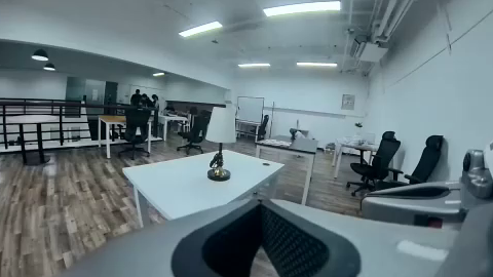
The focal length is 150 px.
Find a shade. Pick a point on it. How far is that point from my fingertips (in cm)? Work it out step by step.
Where the fingertips would meet: at (267, 194), depth ≈ 11.0 cm
Shade: at (222, 121), depth ≈ 75.3 cm
Ahead = object depth − fingertip depth = 75.3 − 11.0 = 64.3 cm
Right of the fingertips ≈ -17.6 cm
Down from the fingertips ≈ -6.4 cm
Total distance = √(ahead² + right² + down²) = √(64.3² + (-17.6)² + (-6.4)²) = 67.0 cm
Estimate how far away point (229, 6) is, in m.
2.967
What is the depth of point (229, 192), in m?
0.670
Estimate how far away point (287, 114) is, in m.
5.694
